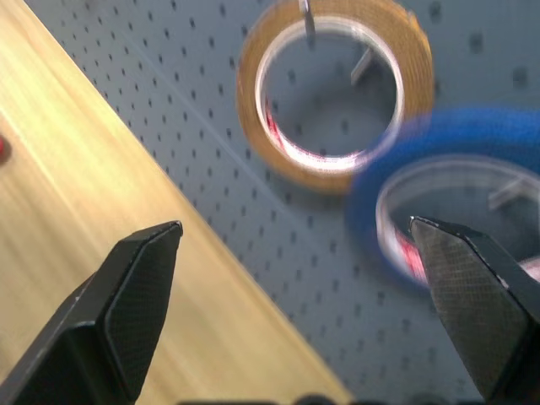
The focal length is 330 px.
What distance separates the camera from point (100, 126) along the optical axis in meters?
0.341

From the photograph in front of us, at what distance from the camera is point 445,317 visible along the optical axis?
0.281ft

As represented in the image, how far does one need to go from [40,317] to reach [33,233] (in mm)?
70

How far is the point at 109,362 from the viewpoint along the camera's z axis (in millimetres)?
63

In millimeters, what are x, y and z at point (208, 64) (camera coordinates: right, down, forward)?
(-42, -102, 244)

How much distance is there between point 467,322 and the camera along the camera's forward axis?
7.6 centimetres

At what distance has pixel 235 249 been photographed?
31.7 centimetres

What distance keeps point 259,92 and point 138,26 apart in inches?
6.22

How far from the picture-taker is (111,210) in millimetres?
299

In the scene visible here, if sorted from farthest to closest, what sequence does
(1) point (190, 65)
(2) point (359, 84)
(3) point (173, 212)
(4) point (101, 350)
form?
(3) point (173, 212), (1) point (190, 65), (2) point (359, 84), (4) point (101, 350)

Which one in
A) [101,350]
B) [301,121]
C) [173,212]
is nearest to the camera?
[101,350]

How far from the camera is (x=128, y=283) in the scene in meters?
0.069

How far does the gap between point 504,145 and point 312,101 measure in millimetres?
103

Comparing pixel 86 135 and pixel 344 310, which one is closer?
pixel 344 310

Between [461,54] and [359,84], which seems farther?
[359,84]

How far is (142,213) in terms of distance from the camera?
0.308 m

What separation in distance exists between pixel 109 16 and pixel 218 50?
128 mm

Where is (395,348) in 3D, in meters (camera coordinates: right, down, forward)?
(0.096, 0.109, 0.245)

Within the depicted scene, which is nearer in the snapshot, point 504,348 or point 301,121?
point 504,348

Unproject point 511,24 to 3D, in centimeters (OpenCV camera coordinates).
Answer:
(10.3, -7.4, 13.7)

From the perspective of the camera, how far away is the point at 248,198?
278mm

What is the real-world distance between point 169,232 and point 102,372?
40mm

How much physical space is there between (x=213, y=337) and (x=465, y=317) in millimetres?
235
